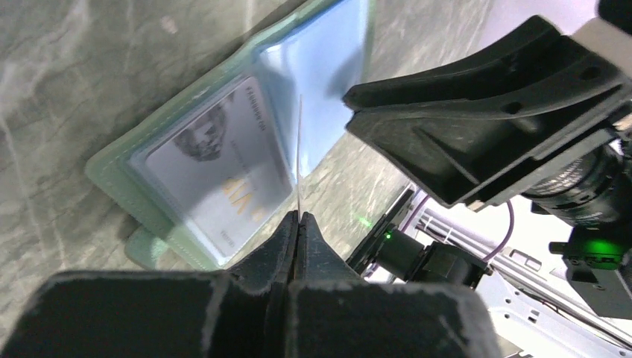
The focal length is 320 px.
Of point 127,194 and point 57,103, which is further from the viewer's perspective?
point 127,194

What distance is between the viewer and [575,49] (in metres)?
0.169

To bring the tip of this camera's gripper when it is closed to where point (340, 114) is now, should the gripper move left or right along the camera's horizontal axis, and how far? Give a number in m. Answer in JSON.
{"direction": "right", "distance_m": 0.023}

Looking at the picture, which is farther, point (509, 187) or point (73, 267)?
point (509, 187)

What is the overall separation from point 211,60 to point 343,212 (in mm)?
233

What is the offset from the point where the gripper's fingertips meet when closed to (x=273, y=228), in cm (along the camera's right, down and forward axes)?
(-2.3, 1.6, 7.6)

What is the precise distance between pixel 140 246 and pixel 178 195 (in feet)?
0.096

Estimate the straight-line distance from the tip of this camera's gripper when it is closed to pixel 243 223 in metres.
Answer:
0.042

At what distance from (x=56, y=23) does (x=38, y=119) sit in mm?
26

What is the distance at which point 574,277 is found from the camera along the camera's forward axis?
0.239 metres

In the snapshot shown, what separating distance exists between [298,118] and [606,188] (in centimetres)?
19.6

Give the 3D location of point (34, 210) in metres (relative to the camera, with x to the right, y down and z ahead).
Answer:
(-0.086, 0.009, 0.098)

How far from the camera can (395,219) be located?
0.511 m

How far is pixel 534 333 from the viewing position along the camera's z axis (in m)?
0.372

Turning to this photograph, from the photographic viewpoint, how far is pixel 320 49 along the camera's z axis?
0.518 ft

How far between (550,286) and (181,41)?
869 mm

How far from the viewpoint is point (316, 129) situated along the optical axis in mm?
193

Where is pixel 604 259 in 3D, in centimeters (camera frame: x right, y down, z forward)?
(20.0, 5.5, 22.0)

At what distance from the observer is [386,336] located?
0.100 ft

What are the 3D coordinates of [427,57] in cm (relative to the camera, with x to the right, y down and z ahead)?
(10.8, -12.0, 30.9)

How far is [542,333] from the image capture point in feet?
1.210

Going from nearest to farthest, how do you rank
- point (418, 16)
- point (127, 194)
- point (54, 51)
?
point (54, 51) → point (127, 194) → point (418, 16)

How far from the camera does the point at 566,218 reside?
0.750 ft

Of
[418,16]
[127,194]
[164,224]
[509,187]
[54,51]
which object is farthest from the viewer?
[418,16]

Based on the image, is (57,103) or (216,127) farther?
(216,127)

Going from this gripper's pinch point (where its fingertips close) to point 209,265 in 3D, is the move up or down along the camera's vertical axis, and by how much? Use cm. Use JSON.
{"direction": "down", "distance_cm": 2.9}

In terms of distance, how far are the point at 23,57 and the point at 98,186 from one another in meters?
0.045
